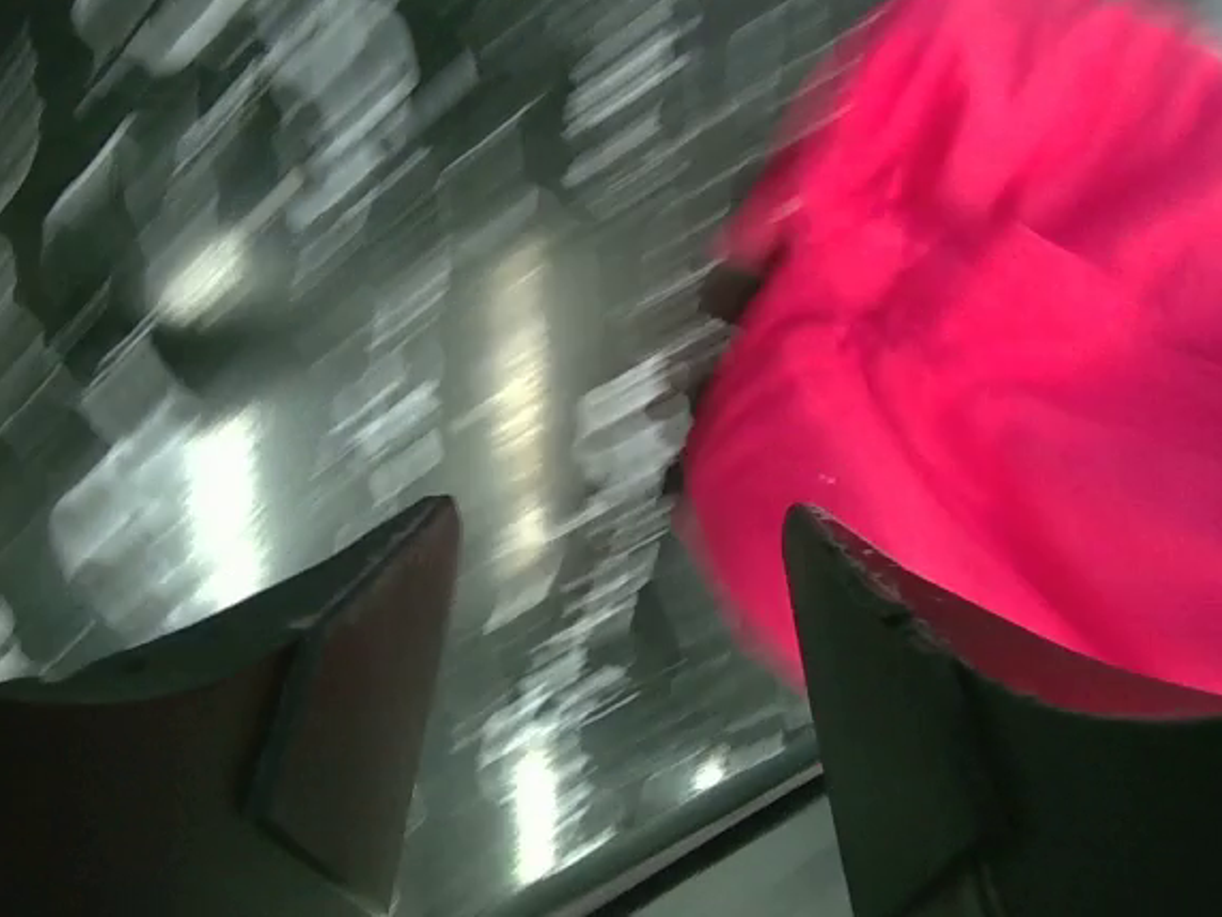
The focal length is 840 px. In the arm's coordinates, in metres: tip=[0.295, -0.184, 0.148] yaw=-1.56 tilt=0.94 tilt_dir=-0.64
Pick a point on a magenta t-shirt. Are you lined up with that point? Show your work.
Magenta t-shirt: pixel (1013, 319)
Where the gripper would land if it went straight down: (357, 423)
Gap right in the image ≈ 0.256 m
Gap up in the image ≈ 0.026 m
Image right, in the arm's axes = (cos(yaw), sin(yaw)) = (cos(-1.56), sin(-1.56)) = (0.011, -1.000)
Image up, in the arm's axes = (-sin(yaw), cos(yaw)) = (1.000, 0.011)
Move = gap right × image right + gap up × image up = 0.256 × (0.011, -1.000) + 0.026 × (1.000, 0.011) = (0.029, -0.256) m
Goal = tip + move = (0.295, -0.184) + (0.029, -0.256) = (0.324, -0.440) m
Length of the move = √(0.029² + (-0.256)²) = 0.258 m
Lined up (within 0.02 m)? 0.258 ≥ 0.02, so no
